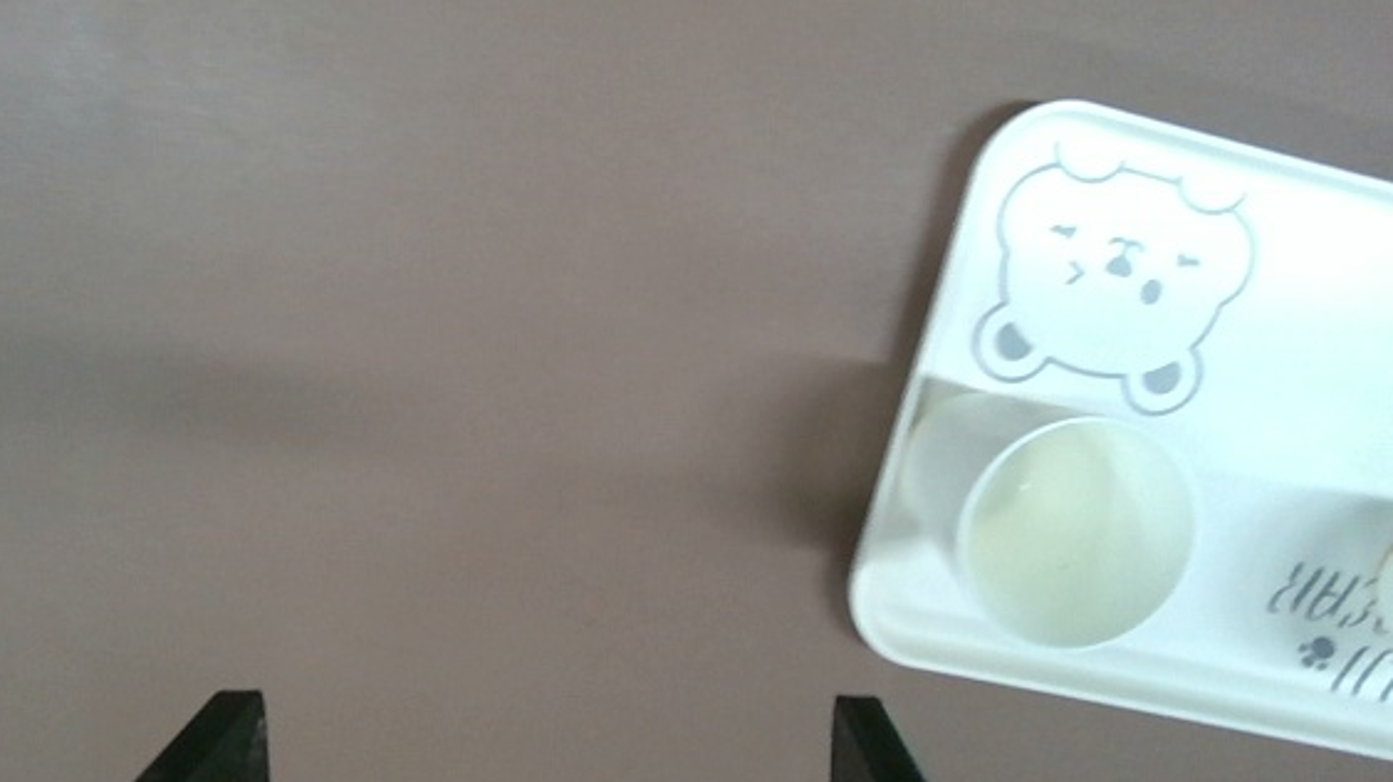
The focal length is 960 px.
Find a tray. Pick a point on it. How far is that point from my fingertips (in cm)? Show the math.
Where the fingertips would meet: at (548, 747), depth ≈ 16.4 cm
Tray: at (1235, 263), depth ≈ 36.0 cm
Forward = object depth - fingertip depth = 36.0 - 16.4 = 19.6 cm
Right of the fingertips ≈ 24.7 cm
Down from the fingertips ≈ -10.8 cm
Distance = sqrt(forward^2 + right^2 + down^2) = sqrt(19.6^2 + 24.7^2 + (-10.8)^2) = 33.3 cm
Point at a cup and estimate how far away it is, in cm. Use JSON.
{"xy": [1060, 511], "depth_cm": 37.4}
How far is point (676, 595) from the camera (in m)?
0.379
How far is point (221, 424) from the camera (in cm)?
35.7
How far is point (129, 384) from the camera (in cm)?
35.3
